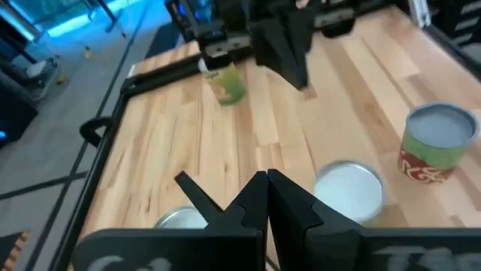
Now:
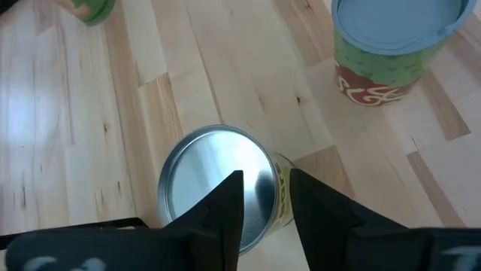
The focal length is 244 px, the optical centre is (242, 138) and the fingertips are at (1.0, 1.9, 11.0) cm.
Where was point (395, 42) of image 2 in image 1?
[439, 142]
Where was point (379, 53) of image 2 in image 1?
[431, 146]
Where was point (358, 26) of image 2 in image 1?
[419, 132]
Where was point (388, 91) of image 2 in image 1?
[436, 172]
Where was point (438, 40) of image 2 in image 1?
[462, 144]
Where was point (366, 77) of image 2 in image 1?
[422, 159]
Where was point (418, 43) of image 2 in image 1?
[452, 144]
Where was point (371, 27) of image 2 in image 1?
[426, 134]
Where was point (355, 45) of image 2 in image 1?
[418, 140]
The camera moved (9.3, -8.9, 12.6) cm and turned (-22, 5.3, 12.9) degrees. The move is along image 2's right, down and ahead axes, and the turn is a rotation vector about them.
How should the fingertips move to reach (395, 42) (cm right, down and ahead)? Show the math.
Same point in image 1: (439, 142)
Lens distortion: small
With the camera's turn undone = (439, 142) rotated by (22, -5.3, -12.9) degrees = (407, 3)
Parallax in y = 3 - 42 = -39 px
Pixels from centre = 3 - 138 = -135 px
Depth = (focal length · move down - pixels from centre · move ahead) / parallax = (244 · (-8.9) - (-135) · 12.6) / (-39) = (-2171.6 - (-1701)) / (-39) = -470.6 / (-39) = 12.1 cm
Right of the camera = (x - centre x) · depth / focal length = (395 - 242) · 12.1 / 244 = 7.6 cm
Down from the camera = (y - centre y) · depth / focal length = (42 - 138) · 12.1 / 244 = -4.8 cm
From the fingertips = (right, down, depth) - fingertips = (7.6, -4.8, 12.1) - (1.0, 1.9, 11.0) = (6.6, -6.7, 1.1) cm
Between the fingers? no
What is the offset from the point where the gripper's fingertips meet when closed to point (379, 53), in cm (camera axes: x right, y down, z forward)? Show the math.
Same point in image 1: (431, 146)
Lens distortion: small
With the camera's turn undone = (431, 146) rotated by (22, -5.3, -12.9) degrees = (399, 9)
Parallax in y = 9 - 53 = -44 px
Pixels from centre = 9 - 138 = -129 px
Depth = (focal length · move down - pixels from centre · move ahead) / parallax = (244 · (-8.9) - (-129) · 12.6) / (-44) = (-2171.6 - (-1625.4)) / (-44) = -546.2 / (-44) = 12.4 cm
Right of the camera = (x - centre x) · depth / focal length = (379 - 242) · 12.4 / 244 = 7.0 cm
Down from the camera = (y - centre y) · depth / focal length = (53 - 138) · 12.4 / 244 = -4.3 cm
From the fingertips = (right, down, depth) - fingertips = (7.0, -4.3, 12.4) - (1.0, 1.9, 11.0) = (6.0, -6.2, 1.4) cm
Between the fingers? no
